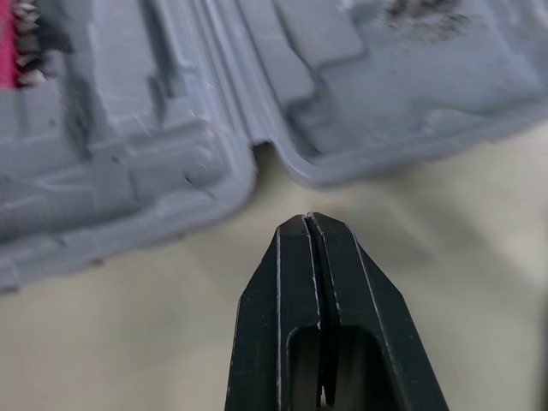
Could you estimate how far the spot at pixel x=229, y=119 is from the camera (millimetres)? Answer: Approx. 116 millimetres
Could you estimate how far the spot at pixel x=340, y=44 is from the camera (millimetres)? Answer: Approx. 142 millimetres
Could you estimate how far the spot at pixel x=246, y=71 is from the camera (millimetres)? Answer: Approx. 125 millimetres
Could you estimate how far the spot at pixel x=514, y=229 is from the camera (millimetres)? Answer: Approx. 125 millimetres
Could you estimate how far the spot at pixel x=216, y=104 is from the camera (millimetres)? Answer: Approx. 119 millimetres
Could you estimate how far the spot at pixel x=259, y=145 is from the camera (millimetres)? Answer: Approx. 125 millimetres
